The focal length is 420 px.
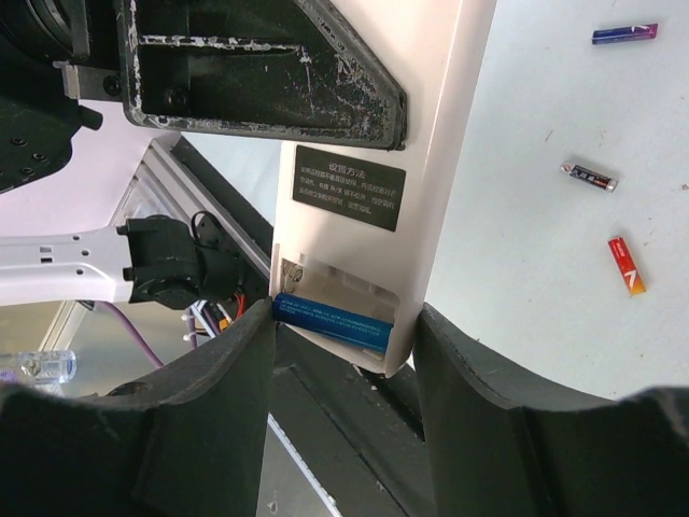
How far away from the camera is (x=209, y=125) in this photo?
0.112 m

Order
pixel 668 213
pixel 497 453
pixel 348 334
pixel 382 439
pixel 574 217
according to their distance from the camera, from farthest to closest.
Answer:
pixel 382 439, pixel 574 217, pixel 668 213, pixel 348 334, pixel 497 453

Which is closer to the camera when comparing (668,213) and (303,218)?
(303,218)

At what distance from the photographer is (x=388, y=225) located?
4.53 inches

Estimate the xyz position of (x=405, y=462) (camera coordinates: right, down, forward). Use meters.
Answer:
(0.051, 0.185, 0.384)

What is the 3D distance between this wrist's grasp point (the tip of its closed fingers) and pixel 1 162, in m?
0.194

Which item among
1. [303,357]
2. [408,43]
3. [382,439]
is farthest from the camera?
[303,357]

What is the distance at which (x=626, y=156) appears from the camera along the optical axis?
1.047 feet

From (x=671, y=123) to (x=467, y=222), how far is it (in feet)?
0.538

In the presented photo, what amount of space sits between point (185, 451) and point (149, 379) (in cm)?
2.2

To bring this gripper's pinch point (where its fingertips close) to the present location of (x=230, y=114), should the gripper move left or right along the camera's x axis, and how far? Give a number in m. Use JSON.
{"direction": "left", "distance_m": 0.030}

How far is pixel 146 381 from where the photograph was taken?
79 mm

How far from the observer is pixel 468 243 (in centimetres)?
37.9

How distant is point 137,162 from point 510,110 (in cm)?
58.4

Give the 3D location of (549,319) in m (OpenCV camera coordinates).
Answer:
(0.160, 0.046, 0.335)

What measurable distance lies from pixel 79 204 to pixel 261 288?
15.14 inches

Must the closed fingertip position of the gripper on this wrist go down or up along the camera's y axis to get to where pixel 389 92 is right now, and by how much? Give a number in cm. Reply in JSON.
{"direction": "up", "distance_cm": 5.6}

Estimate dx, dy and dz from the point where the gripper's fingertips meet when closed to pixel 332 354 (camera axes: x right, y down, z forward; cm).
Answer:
(-1.7, 8.1, 29.3)

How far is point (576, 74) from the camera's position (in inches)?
13.61

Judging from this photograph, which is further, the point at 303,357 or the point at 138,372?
the point at 138,372

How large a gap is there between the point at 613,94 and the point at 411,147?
315 mm

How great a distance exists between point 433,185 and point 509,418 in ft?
0.210

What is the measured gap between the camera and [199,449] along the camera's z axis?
0.070m

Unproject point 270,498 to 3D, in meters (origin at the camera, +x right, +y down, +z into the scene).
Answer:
(-0.087, 0.263, 0.463)

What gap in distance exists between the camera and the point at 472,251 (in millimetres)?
376

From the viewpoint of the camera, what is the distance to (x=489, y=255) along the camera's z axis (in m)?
0.367
